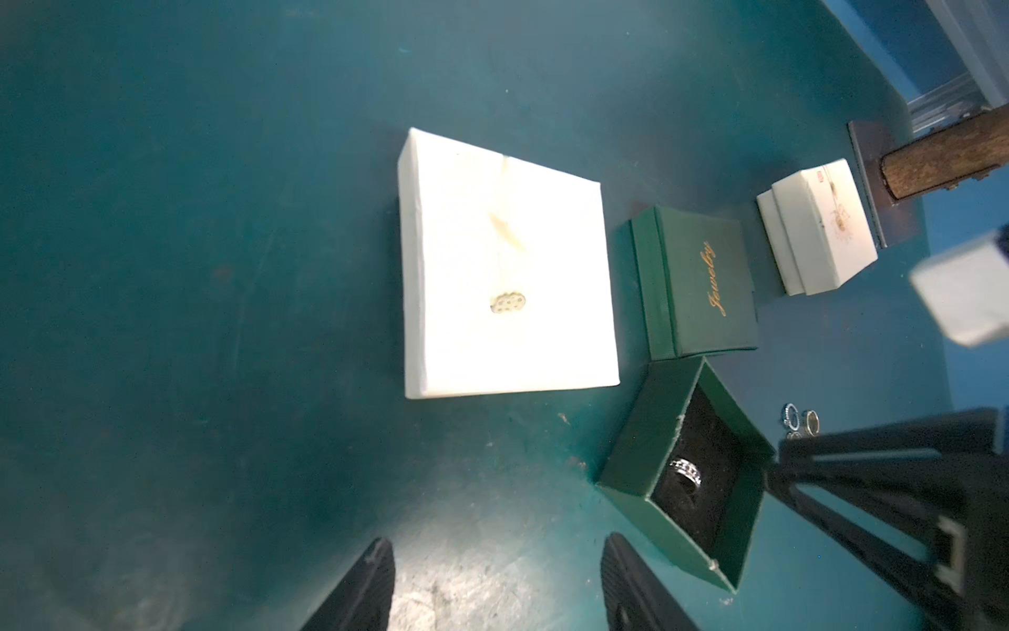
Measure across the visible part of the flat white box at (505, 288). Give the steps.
True span ≈ 8.5 cm
Edges: (498, 153), (512, 392)
Apparent span = √((512 - 498)² + (392 - 153)²) = 239 px
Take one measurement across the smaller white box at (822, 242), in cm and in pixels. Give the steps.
True span ≈ 8.5 cm
Edges: (799, 171), (837, 288)
Apparent span = √((837 - 799)² + (288 - 171)²) = 123 px
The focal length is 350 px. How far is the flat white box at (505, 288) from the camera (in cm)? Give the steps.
Distance = focal length × true span / apparent span = 350 × 8.5 / 239 = 12.4 cm
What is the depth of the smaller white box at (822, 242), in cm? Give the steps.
Distance = focal length × true span / apparent span = 350 × 8.5 / 123 = 24.2 cm
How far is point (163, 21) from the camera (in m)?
0.123
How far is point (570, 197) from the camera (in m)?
0.150
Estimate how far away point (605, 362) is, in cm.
14.9
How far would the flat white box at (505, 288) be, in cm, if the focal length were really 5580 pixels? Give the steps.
Distance = focal length × true span / apparent span = 5580 × 8.5 / 239 = 198.5 cm
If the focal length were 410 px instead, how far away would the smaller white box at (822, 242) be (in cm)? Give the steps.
Distance = focal length × true span / apparent span = 410 × 8.5 / 123 = 28.3 cm
